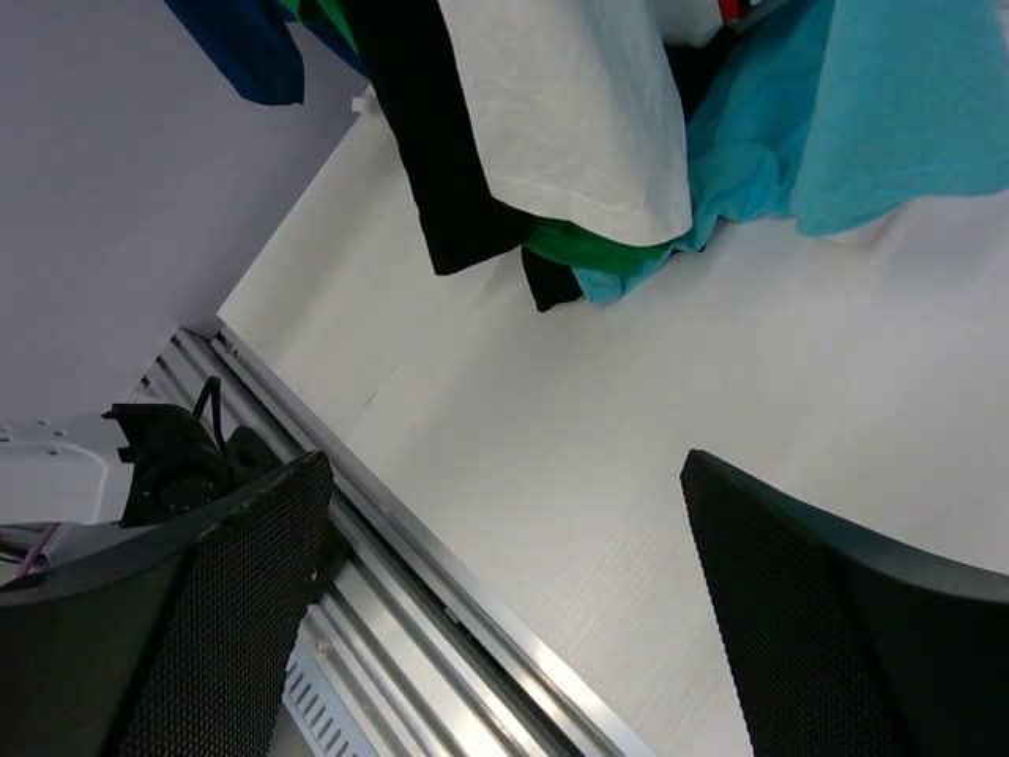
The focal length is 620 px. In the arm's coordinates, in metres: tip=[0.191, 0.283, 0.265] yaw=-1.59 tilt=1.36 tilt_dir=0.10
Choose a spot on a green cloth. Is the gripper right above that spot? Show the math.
Green cloth: pixel (565, 243)
Going straight down, the gripper lands at: (724, 591)
Offset right in the picture ≈ -0.068 m
Offset up in the picture ≈ 0.241 m
Picture right, in the arm's axes = (cos(yaw), sin(yaw)) = (cos(-1.59), sin(-1.59)) = (-0.019, -1.000)
Picture up, in the arm's axes = (-sin(yaw), cos(yaw)) = (1.000, -0.019)
Move = offset right × picture right + offset up × picture up = -0.068 × (-0.019, -1.000) + 0.241 × (1.000, -0.019) = (0.242, 0.063) m
Goal = tip + move = (0.191, 0.283) + (0.242, 0.063) = (0.433, 0.346) m
Length of the move = √(0.242² + 0.063²) = 0.250 m
Lined up (within 0.02 m)? 0.250 ≥ 0.02, so no
